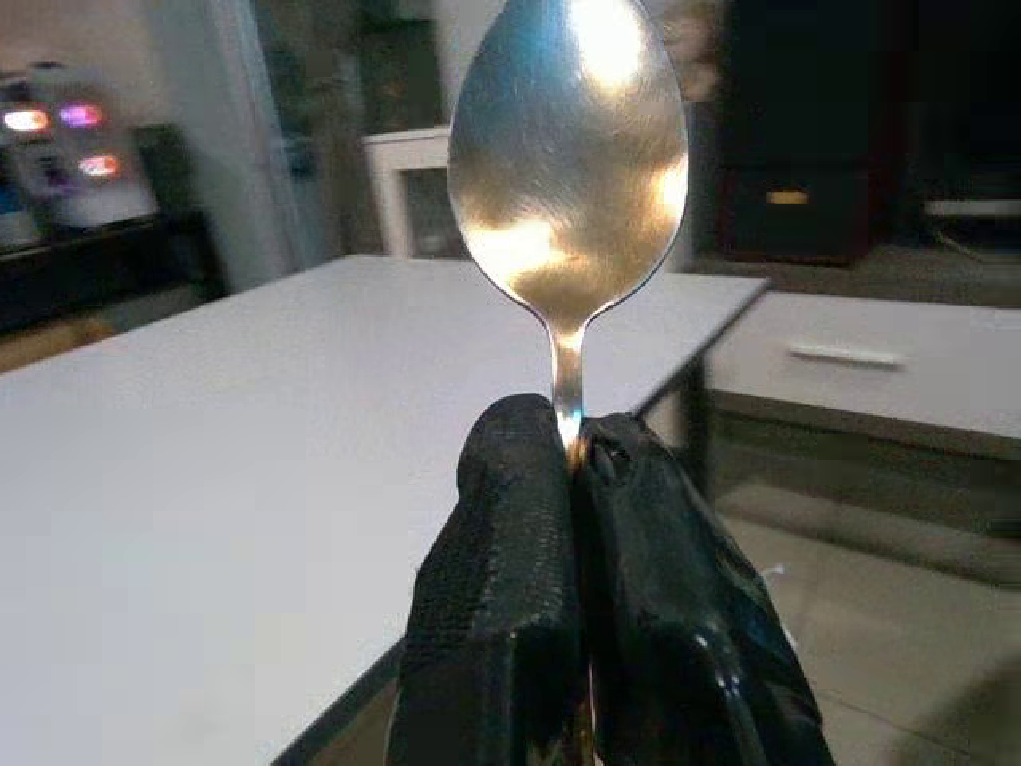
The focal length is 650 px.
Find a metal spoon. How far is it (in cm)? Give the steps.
Position in the image: (570, 152)
Opposite edges: (461, 236), (677, 236)
Span in pixels = 677 − 461 = 216 px
Real span ≈ 3.7 cm
Depth = focal length × real span / span in pixels = 650 × 3.7 / 216 = 11.1 cm
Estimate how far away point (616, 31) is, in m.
0.107
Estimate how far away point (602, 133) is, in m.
0.109
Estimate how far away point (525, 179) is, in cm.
11.1
